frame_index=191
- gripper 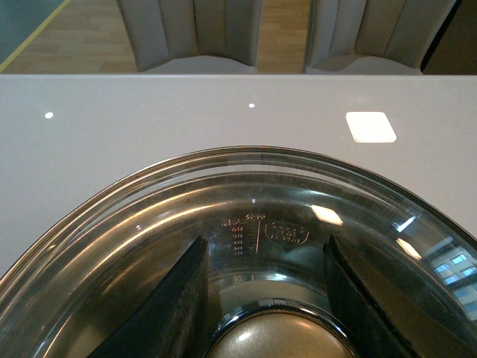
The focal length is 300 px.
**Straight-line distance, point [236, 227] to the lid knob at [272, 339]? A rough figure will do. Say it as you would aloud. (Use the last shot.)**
Ten centimetres

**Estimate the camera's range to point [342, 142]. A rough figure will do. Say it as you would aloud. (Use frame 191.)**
Forty-one centimetres

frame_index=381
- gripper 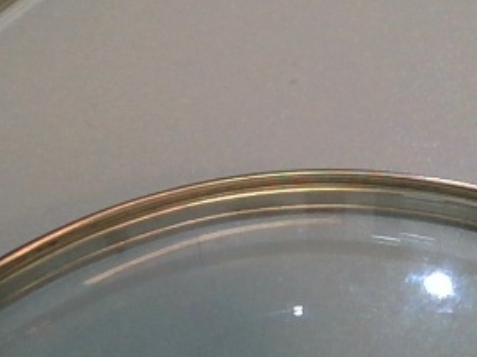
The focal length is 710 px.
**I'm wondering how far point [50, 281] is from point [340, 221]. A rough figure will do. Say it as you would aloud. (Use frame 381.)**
Seven centimetres

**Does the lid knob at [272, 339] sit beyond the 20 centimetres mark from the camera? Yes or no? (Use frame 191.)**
No

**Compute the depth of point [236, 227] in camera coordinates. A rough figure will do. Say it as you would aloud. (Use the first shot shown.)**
Seventeen centimetres

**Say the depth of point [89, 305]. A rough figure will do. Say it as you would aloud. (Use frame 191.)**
Fifteen centimetres

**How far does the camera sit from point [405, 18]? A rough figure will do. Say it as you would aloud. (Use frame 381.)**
Twenty-four centimetres

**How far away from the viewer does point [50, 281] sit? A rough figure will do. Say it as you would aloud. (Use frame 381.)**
Seventeen centimetres

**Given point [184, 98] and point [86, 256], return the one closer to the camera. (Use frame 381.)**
Point [86, 256]

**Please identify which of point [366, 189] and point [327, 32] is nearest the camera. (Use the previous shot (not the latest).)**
Point [366, 189]

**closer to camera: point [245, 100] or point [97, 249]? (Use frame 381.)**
Point [97, 249]

